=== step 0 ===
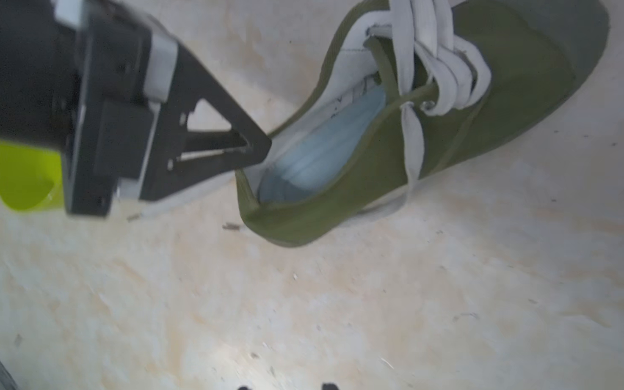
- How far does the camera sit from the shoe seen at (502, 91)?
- 19.0cm
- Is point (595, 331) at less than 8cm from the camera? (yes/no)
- No
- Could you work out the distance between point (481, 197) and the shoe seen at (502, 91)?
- 7.2cm
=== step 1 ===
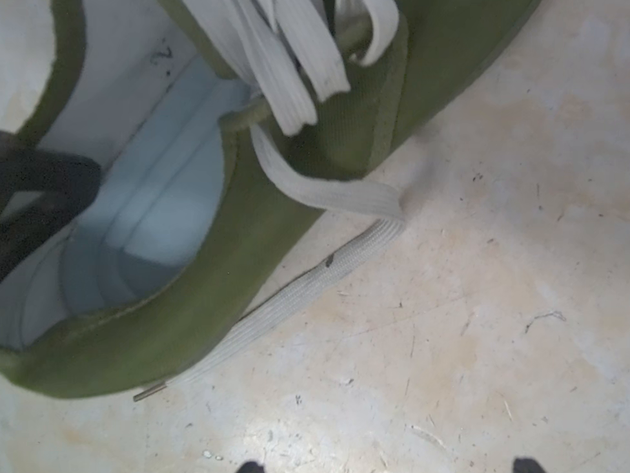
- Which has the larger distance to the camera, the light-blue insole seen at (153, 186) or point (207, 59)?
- The light-blue insole seen at (153, 186)
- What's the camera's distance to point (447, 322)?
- 17.9cm
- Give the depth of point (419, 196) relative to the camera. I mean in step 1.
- 18.0cm
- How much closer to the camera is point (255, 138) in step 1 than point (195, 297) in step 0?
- 14.3cm
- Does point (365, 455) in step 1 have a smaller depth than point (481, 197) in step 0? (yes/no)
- Yes
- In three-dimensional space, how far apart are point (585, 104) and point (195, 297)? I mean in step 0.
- 34.4cm
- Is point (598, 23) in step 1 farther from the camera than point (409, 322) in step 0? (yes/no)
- No
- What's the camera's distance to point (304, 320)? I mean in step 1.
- 20.1cm
